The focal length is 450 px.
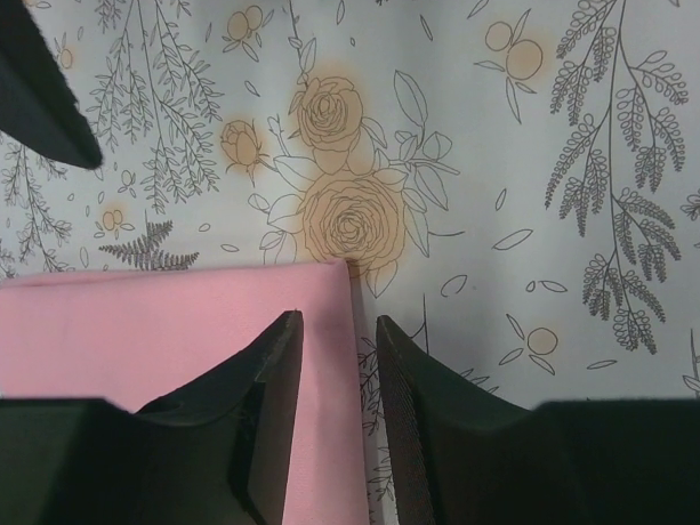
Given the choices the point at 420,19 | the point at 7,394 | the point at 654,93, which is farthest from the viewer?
the point at 7,394

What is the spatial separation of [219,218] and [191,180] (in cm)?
2.1

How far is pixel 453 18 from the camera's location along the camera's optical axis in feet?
0.473

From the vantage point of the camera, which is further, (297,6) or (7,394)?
(7,394)

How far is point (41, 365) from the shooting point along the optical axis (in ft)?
0.705

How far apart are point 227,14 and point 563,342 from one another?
17.2cm

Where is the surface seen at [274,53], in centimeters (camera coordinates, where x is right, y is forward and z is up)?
(-2.8, 16.8, 7.9)

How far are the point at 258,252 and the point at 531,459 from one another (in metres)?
0.159

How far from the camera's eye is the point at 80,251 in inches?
8.74

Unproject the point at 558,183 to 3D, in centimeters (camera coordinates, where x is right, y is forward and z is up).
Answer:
(6.5, 14.0, 2.5)

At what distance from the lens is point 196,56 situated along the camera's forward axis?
18.1 cm

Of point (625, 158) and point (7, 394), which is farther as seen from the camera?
point (7, 394)

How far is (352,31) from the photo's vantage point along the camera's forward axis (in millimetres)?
157

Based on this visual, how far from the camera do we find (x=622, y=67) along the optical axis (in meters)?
0.129

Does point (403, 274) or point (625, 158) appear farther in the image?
point (403, 274)

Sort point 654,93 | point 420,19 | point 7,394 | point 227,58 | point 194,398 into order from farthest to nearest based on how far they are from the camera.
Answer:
point 7,394 → point 227,58 → point 420,19 → point 654,93 → point 194,398

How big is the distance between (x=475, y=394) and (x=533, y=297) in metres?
0.076

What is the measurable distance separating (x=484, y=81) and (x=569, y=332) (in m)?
0.085

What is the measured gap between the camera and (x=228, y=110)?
0.179 meters

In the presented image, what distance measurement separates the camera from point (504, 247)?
14.8 cm

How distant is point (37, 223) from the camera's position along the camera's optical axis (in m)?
0.231

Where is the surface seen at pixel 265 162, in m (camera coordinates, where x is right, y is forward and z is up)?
(-0.033, 0.176, 0.039)

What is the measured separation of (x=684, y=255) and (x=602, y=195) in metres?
0.028
